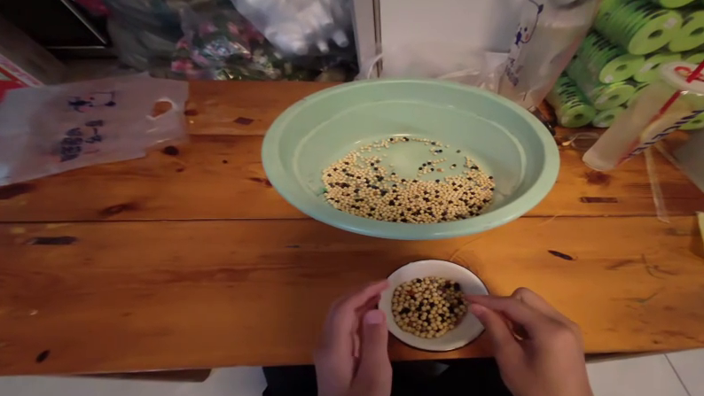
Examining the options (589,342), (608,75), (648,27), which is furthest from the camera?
(608,75)

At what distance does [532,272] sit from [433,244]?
131 mm

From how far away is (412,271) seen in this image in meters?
0.291

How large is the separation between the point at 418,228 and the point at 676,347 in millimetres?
336

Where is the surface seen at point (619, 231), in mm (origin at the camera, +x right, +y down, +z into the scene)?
(372, 60, 322)

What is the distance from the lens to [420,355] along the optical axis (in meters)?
0.266

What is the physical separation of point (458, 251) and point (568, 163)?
11.48 inches

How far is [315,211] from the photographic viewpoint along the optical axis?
28.3 cm

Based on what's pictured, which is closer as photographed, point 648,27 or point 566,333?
point 566,333

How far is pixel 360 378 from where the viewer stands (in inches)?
6.78

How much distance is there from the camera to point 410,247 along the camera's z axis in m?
0.347

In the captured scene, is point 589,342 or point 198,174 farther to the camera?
point 198,174

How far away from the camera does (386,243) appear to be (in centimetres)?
35.6

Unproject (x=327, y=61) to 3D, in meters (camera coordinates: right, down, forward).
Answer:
(-0.068, -0.595, 1.027)

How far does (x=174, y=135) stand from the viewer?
54.1 centimetres

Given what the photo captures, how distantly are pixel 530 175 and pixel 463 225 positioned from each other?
0.152 m

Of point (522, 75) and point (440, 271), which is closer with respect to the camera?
point (440, 271)

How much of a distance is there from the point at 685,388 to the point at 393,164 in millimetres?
976

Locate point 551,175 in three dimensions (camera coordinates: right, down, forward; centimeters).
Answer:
(21.9, -3.5, 27.7)

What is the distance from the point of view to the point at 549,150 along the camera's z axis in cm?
30.4

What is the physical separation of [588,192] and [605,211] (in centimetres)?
4.7

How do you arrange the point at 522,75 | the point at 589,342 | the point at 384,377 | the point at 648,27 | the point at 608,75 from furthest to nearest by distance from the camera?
the point at 522,75, the point at 608,75, the point at 648,27, the point at 589,342, the point at 384,377

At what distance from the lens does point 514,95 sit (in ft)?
1.601
